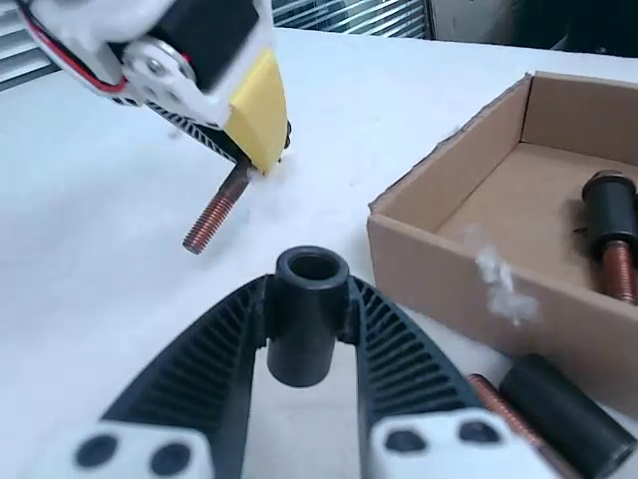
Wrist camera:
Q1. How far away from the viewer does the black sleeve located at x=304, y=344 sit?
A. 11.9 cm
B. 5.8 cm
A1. A

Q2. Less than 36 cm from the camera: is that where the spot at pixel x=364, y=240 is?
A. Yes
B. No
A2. A

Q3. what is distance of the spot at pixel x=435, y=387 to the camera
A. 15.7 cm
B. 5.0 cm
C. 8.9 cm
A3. C

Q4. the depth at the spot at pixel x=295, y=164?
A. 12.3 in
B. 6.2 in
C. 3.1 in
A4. A

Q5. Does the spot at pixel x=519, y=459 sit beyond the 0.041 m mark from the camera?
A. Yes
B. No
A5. A

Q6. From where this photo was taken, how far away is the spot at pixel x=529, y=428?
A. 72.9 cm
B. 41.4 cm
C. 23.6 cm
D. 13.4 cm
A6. D

